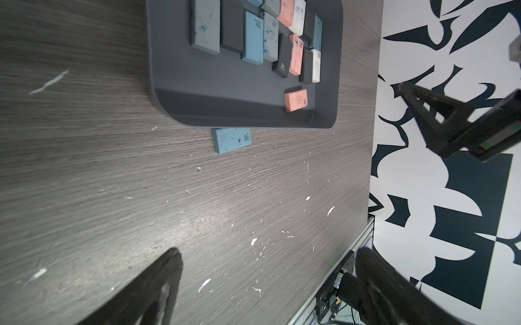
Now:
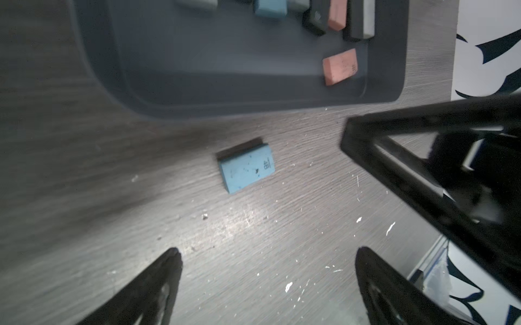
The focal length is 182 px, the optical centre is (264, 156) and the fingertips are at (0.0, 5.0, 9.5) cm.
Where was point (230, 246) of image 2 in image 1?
[214, 197]
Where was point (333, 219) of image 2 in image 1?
[289, 193]
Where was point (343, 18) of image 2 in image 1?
[299, 68]
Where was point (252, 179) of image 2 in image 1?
[235, 146]
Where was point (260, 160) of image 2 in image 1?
[242, 133]
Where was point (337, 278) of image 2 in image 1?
[290, 243]
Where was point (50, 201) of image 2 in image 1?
[94, 132]
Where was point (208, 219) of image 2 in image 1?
[200, 172]
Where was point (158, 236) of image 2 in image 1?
[165, 176]
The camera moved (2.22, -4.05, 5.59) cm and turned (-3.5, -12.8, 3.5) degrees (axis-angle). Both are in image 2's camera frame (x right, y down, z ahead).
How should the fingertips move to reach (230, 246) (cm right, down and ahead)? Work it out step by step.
Same point in image 1: (214, 197)
Lens distortion: small
Without the rotation = (214, 197) rotated by (3.5, 12.8, -3.5) degrees = (258, 186)
Shift in y = 186 - 246 = -60 px
Pixels from centre = 186 - 156 = 30 px
Depth = (focal length * move down - pixels from centre * move ahead) / shift = (182 * (-4.05) - 30 * 5.59) / (-60) = (-737.1 - 167.7) / (-60) = -904.8 / (-60) = 15.1 cm
Right of the camera ~ -2.9 cm
Down from the camera ~ 7.0 cm
From the fingertips = (right, down, depth) - fingertips = (-2.9, 7.0, 15.1) - (0.0, 5.0, 9.5) = (-2.9, 2.0, 5.6) cm
Between the fingers? no
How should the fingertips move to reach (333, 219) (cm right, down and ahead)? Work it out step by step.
Same point in image 1: (289, 193)
Lens distortion: small
Without the rotation = (289, 193) rotated by (3.5, 12.8, -3.5) degrees = (334, 180)
Shift in y = 180 - 219 = -39 px
Pixels from centre = 180 - 156 = 24 px
Depth = (focal length * move down - pixels from centre * move ahead) / shift = (182 * (-4.05) - 24 * 5.59) / (-39) = (-737.1 - 134.16) / (-39) = -871.26 / (-39) = 22.3 cm
Right of the camera ~ 8.3 cm
Down from the camera ~ 7.2 cm
From the fingertips = (right, down, depth) - fingertips = (8.3, 7.2, 22.3) - (0.0, 5.0, 9.5) = (8.3, 2.2, 12.8) cm
Between the fingers? no
